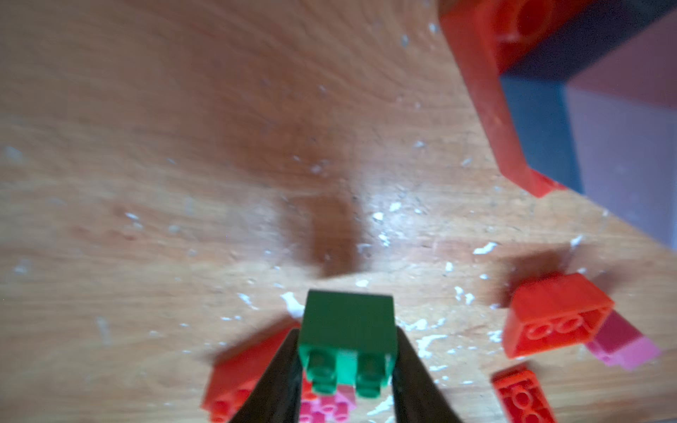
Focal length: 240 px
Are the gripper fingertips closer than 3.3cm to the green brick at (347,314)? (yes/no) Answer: Yes
